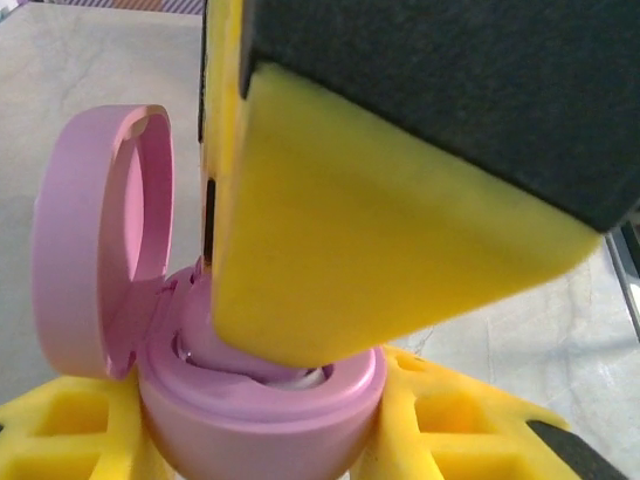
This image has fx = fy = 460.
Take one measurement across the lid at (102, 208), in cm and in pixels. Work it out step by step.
Physical size: about 3.7 cm
Edges: (92, 376), (109, 107)
Size in the image = sqrt((109 - 92)^2 + (376 - 107)^2) = 270 px
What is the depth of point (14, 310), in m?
0.319
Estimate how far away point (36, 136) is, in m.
0.455
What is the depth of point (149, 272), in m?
0.099
